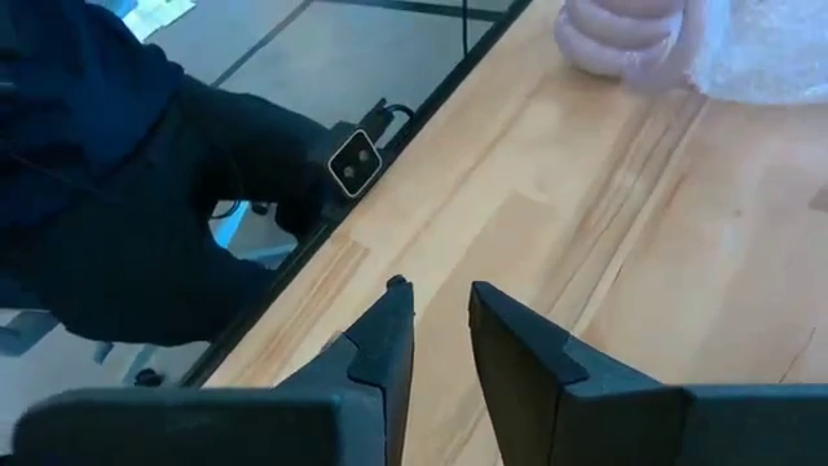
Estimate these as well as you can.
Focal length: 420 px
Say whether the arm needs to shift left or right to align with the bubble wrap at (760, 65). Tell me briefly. To grasp the bubble wrap at (760, 65), the jaws have to slide right.
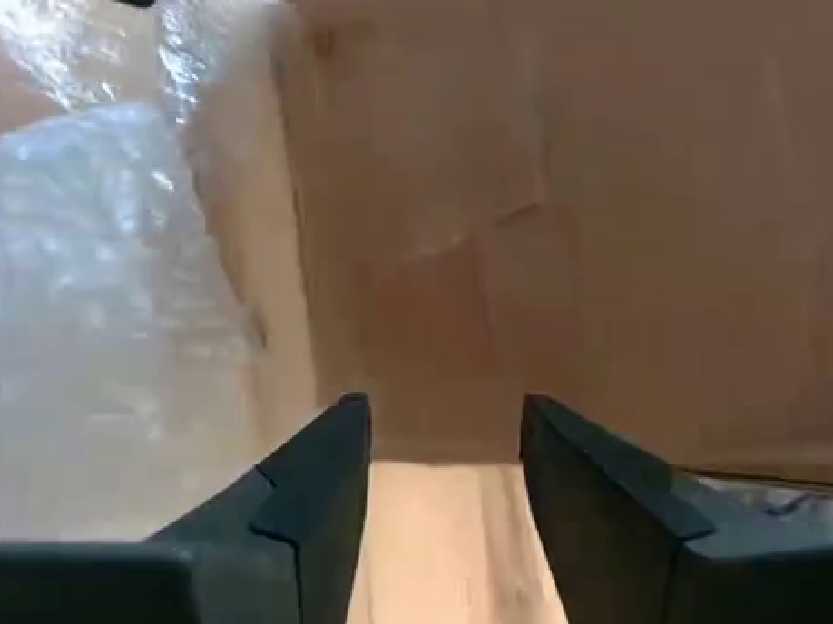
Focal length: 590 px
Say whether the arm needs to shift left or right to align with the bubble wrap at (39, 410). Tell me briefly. To grasp the bubble wrap at (39, 410), the jaws have to slide left.
